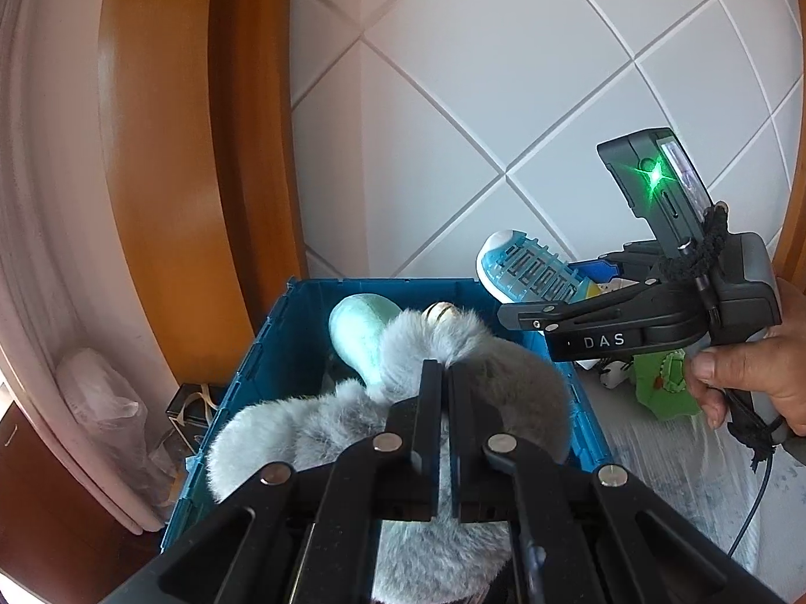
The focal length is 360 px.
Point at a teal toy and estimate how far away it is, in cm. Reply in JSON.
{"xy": [361, 335], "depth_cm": 41.7}
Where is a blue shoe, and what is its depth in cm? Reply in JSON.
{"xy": [524, 277], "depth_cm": 24.5}
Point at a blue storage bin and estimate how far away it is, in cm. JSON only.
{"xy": [256, 370], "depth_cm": 38.5}
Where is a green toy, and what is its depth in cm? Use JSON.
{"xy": [663, 388], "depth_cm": 63.1}
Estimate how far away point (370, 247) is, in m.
0.762
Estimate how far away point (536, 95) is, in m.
0.636
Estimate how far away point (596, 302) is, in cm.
18.2
